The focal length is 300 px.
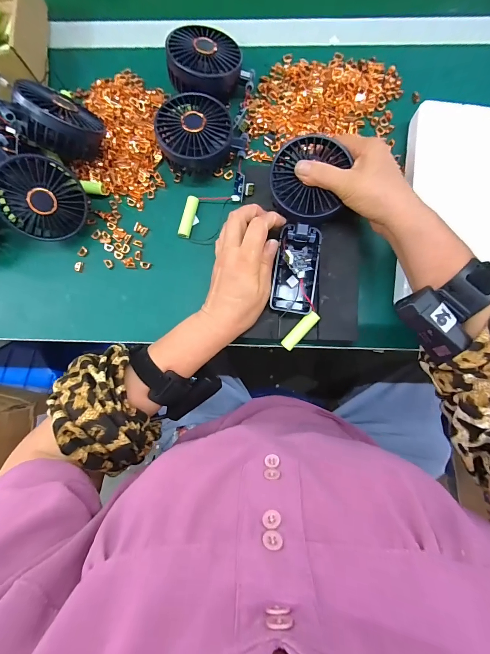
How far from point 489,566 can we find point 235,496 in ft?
0.490

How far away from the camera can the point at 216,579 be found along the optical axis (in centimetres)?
16.9

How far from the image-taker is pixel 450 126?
348 mm

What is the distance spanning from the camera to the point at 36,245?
1.234 feet

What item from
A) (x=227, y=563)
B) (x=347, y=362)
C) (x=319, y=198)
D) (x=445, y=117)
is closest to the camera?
(x=227, y=563)

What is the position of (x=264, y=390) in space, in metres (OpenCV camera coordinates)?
(0.069, 0.225, 1.054)

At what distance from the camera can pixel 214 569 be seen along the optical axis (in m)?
0.173

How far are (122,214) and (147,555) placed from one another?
355 mm

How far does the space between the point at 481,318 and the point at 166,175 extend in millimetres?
375

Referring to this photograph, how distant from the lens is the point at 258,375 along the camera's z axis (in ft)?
3.413

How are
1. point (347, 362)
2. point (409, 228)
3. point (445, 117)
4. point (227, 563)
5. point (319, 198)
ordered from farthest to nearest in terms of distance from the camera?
point (347, 362)
point (445, 117)
point (319, 198)
point (409, 228)
point (227, 563)

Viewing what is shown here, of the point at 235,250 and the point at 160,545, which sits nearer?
the point at 160,545

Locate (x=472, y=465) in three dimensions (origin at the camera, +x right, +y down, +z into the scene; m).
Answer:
(0.204, 0.124, 0.267)

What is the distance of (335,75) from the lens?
0.374 metres

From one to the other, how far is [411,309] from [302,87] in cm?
32.2

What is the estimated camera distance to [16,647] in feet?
0.480

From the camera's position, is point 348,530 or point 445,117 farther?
point 445,117

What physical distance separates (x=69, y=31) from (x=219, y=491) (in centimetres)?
59.0

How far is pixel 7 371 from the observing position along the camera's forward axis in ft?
1.921

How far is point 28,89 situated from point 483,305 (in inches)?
18.85

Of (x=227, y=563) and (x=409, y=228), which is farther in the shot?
(x=409, y=228)

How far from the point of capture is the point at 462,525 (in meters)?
0.184

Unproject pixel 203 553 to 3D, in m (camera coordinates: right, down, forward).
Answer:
(-0.025, 0.137, 0.181)
